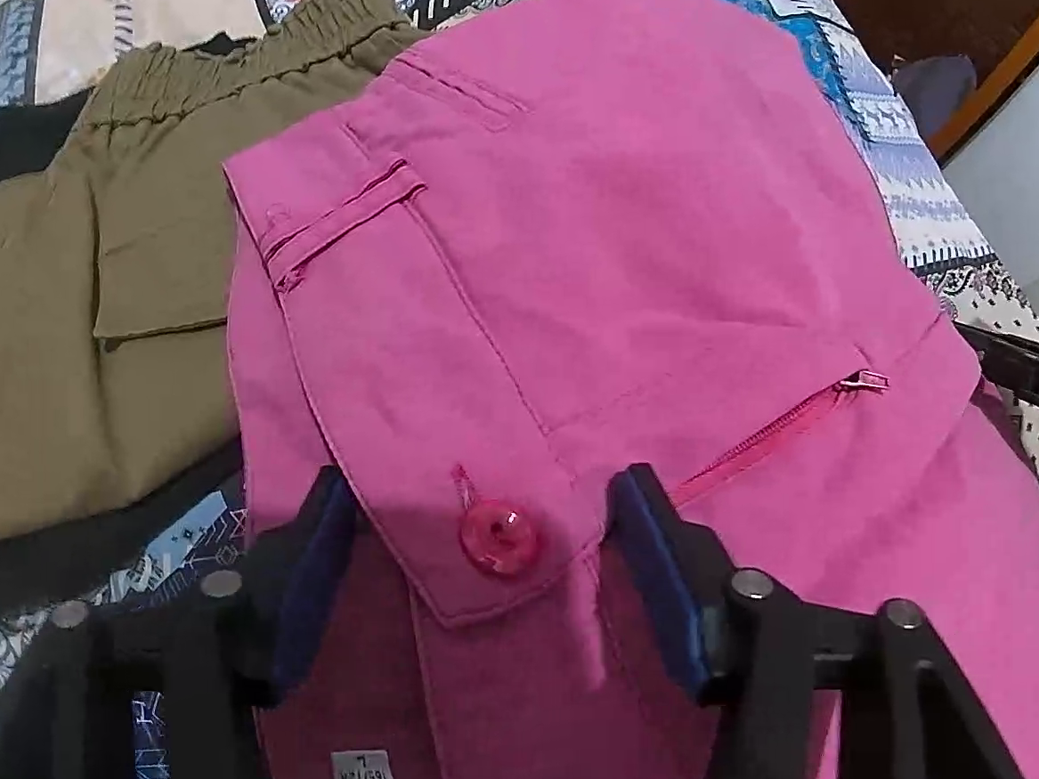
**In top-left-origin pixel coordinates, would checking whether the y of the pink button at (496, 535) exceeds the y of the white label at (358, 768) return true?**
no

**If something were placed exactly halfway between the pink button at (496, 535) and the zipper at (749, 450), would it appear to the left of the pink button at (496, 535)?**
no

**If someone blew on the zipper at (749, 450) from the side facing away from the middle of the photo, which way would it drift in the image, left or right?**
left

